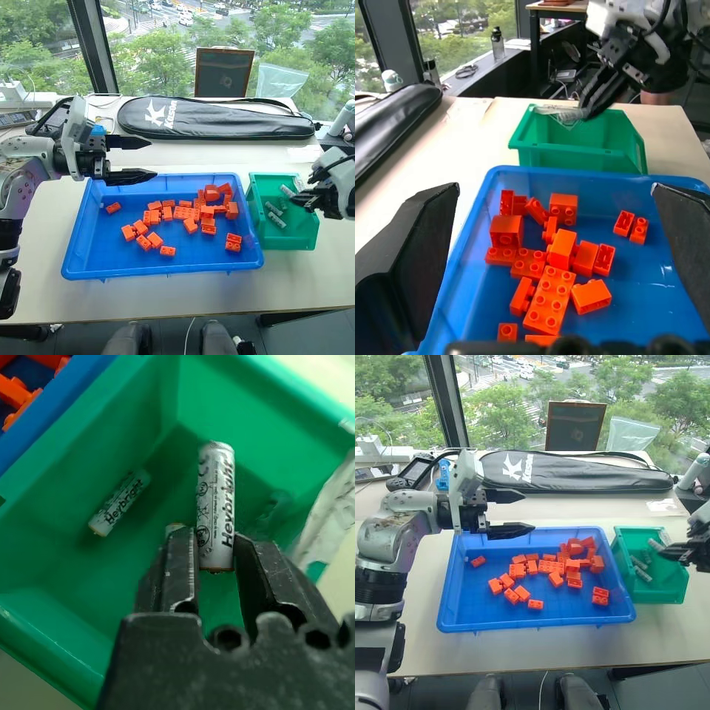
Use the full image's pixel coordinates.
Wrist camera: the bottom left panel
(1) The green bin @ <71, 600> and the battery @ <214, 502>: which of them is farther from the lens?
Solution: The green bin
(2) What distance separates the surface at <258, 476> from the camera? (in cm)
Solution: ~20.3 centimeters
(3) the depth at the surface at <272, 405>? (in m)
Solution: ~0.147 meters
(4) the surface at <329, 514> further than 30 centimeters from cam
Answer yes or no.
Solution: No
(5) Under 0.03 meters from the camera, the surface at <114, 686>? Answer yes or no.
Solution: No
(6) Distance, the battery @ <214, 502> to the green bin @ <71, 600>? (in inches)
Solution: ~4.5 inches
